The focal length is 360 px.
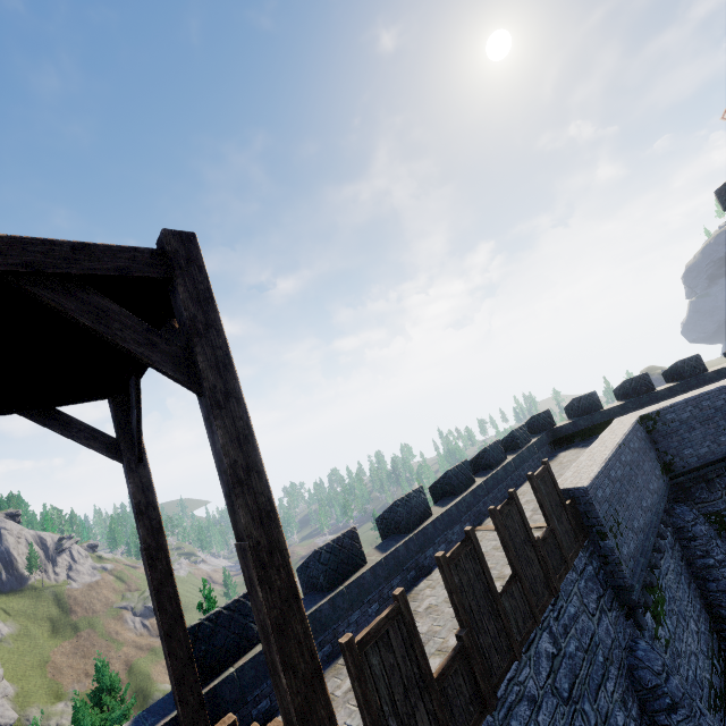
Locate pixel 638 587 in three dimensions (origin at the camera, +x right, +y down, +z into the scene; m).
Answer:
(7.11, 5.79, 9.38)

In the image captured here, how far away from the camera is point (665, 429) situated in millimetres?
14961

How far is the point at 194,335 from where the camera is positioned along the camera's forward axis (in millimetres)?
3316

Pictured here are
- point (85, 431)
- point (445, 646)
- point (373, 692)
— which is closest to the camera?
point (373, 692)

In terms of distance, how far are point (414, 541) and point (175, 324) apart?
8.98 metres

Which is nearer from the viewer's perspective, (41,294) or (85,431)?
(41,294)

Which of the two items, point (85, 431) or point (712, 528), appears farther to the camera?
point (712, 528)

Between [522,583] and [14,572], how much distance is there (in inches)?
4273

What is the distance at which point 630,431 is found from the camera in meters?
13.5

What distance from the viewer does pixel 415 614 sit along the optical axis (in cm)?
828

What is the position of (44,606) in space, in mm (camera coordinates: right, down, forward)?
(-63989, 48933, 73000)

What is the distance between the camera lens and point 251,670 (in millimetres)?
6680

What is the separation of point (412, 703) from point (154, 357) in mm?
5284

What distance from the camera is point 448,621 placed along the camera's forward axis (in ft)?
24.8

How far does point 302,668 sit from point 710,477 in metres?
18.9

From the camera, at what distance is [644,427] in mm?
14961

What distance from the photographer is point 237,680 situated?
6.50 metres

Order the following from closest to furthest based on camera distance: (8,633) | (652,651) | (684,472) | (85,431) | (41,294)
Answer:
1. (41,294)
2. (85,431)
3. (652,651)
4. (684,472)
5. (8,633)

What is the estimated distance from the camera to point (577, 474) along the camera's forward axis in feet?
34.4

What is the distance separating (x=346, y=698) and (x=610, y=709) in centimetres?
561

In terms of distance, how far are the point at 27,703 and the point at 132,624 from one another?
1961 centimetres

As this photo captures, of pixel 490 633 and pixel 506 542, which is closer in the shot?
pixel 490 633

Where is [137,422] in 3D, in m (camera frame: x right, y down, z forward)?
(-3.56, 0.94, 5.74)
